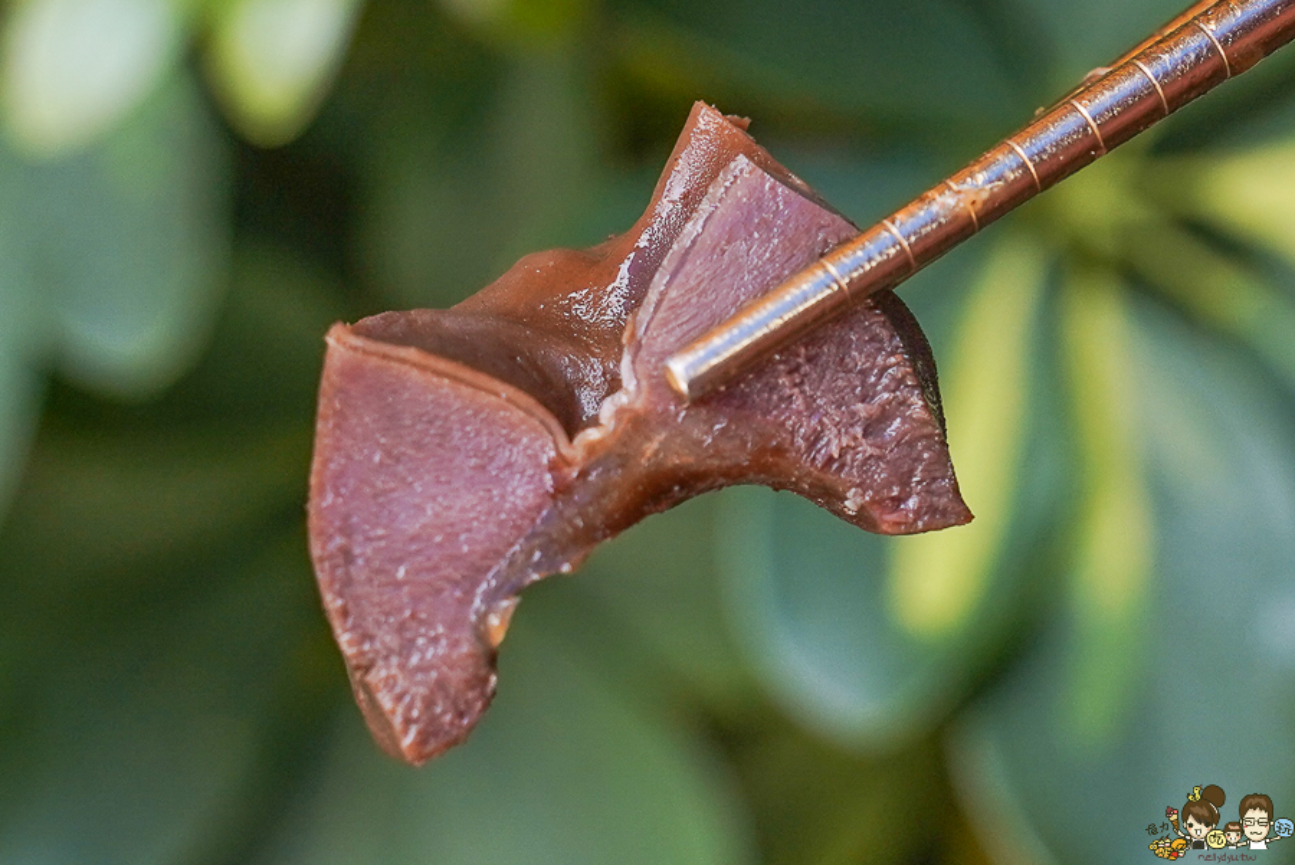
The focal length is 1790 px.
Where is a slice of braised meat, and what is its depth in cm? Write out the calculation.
Position in the image: (592, 428)
Opposite edges: (321, 577), (891, 295)
Size in pixels = √((891 − 321)² + (577 − 295)²) = 636 px
Real size ≈ 3.9 cm
Distance = focal length × real size ÷ size in pixels = 1790 × 3.9 ÷ 636 = 11.0 cm
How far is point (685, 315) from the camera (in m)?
0.108
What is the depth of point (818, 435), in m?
0.110
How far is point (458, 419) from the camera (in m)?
0.110
